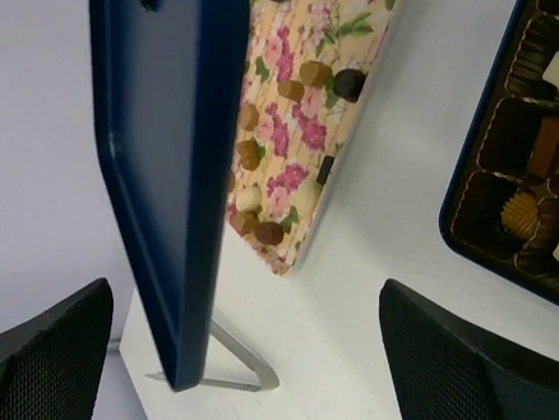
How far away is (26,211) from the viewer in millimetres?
700

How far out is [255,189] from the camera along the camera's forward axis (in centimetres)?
54.4

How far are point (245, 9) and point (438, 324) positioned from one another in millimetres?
77

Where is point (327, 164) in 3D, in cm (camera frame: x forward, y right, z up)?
(45.1, 4.2, 4.1)

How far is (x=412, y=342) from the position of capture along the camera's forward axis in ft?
0.401

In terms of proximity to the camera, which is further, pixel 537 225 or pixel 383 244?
pixel 383 244

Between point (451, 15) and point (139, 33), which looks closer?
point (139, 33)

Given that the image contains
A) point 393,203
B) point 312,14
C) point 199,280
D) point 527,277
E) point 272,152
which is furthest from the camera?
point 272,152

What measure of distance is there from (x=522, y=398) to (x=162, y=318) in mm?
186

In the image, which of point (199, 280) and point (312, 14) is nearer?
point (199, 280)

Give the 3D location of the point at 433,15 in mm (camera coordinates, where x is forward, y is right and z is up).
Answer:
(382, 114, 144)

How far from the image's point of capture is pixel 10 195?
67.8cm

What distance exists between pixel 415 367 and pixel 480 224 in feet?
0.687

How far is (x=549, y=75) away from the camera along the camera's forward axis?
28.8 cm

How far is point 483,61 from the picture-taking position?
0.348 metres

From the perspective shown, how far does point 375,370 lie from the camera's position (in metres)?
0.411

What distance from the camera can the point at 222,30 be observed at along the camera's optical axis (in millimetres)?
102

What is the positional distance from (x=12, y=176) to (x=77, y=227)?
127 millimetres

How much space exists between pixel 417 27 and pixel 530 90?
13.2 centimetres

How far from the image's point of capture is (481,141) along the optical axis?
0.946 ft

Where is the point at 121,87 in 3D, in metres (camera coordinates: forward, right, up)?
(0.266, -0.084, 0.065)

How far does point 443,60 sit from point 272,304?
0.287m

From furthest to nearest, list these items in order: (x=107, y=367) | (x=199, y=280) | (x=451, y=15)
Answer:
(x=107, y=367) > (x=451, y=15) > (x=199, y=280)
